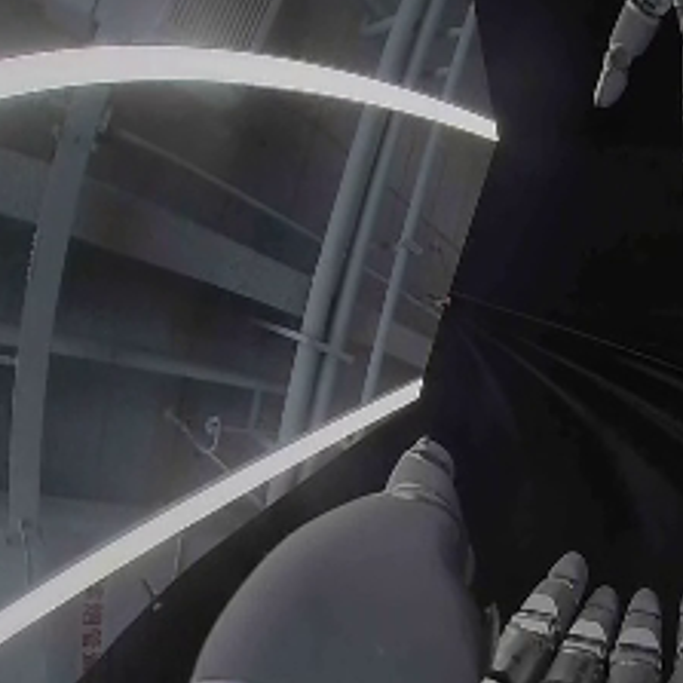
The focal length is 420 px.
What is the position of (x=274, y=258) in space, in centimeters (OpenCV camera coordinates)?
(-37.2, -36.6, 233.7)

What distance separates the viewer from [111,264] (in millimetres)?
2040

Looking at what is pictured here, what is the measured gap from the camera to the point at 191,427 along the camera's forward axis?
2.35 metres

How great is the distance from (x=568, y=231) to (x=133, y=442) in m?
2.29

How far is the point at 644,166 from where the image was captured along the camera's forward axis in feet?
3.47

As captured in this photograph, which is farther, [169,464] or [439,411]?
[169,464]

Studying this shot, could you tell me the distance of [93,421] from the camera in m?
2.16

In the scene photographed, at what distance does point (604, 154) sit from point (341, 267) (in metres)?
1.32

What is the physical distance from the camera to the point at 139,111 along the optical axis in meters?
1.94

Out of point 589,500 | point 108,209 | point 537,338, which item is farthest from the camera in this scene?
point 108,209

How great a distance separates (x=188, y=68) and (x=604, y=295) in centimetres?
144.3

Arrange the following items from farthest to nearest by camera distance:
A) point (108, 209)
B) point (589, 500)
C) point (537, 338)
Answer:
point (108, 209) > point (537, 338) > point (589, 500)

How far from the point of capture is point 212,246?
82.38 inches

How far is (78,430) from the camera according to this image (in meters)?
2.14

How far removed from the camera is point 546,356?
104.5 centimetres

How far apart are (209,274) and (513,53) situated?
1545 mm

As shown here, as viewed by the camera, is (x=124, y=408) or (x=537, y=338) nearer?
(x=537, y=338)

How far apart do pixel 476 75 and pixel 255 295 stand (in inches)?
70.58

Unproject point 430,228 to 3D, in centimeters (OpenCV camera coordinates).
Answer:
(53.0, -57.5, 257.0)

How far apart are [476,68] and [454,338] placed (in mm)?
1975

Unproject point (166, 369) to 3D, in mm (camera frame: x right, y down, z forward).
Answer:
(-925, 85, 2176)

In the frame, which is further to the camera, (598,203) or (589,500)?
(598,203)

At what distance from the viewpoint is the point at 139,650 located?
82.0 cm
